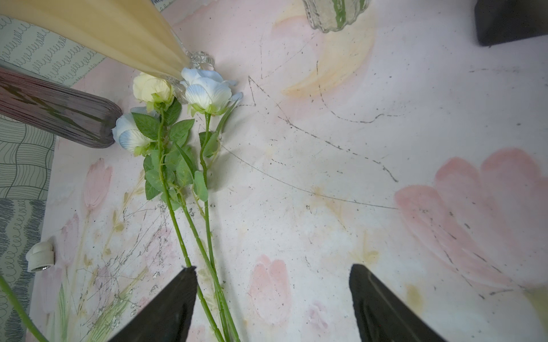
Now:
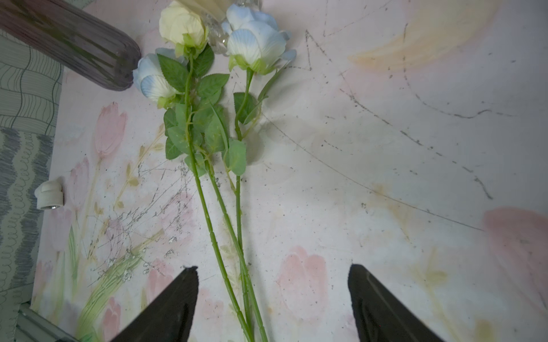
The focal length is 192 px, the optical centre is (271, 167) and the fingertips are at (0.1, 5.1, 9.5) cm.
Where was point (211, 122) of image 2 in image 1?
[180, 160]
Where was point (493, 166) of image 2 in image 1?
[393, 155]
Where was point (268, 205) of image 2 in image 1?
[234, 223]
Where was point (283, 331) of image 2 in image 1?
[258, 340]
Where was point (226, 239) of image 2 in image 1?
[202, 263]
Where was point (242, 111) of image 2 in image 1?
[205, 147]
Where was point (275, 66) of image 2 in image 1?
[227, 107]
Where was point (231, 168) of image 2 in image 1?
[199, 196]
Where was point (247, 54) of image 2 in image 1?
[201, 102]
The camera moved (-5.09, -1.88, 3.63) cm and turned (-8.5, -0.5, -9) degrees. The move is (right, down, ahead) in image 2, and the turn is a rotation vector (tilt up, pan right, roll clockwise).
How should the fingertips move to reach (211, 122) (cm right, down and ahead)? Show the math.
Match in image 1: (180, 160)
Lens distortion: small
Corrected for the turn = (180, 160) rotated by (8.5, 0.5, 9) degrees = (185, 117)
Disparity in x = 185 - 211 = -26 px
Pixels from centre = 185 - 271 = -86 px
Depth = (focal length * move right - pixels from centre * move ahead) / disparity = (192 * (-5.09) - (-86) * 3.63) / (-26) = (-977.28 - (-312.18)) / (-26) = -665.1 / (-26) = 25.6 cm
Right of the camera ~ -8.0 cm
Down from the camera ~ -5.6 cm
From the fingertips = (right, down, depth) - fingertips = (-8.0, -5.6, 25.6) - (0.1, 5.1, 9.5) = (-8.1, -10.7, 16.1) cm
Is that point where the fingertips would close? no
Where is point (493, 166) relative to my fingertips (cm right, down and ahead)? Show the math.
Match in image 1: (393, 155)
Lens distortion: small
Corrected for the turn = (393, 155) rotated by (8.5, 0.5, 9) degrees = (400, 146)
Disparity in x = 400 - 493 = -93 px
Pixels from centre = 400 - 271 = 129 px
Depth = (focal length * move right - pixels from centre * move ahead) / disparity = (192 * (-5.09) - 129 * 3.63) / (-93) = (-977.28 - 468.27) / (-93) = -1445.55 / (-93) = 15.5 cm
Right of the camera = (x - centre x) * depth / focal length = (493 - 271) * 15.5 / 192 = 17.9 cm
Down from the camera = (y - centre y) * depth / focal length = (166 - 167) * 15.5 / 192 = -0.1 cm
From the fingertips = (right, down, depth) - fingertips = (17.9, -0.1, 15.5) - (0.1, 5.1, 9.5) = (17.8, -5.2, 6.0) cm
Is that point where the fingertips would close? no
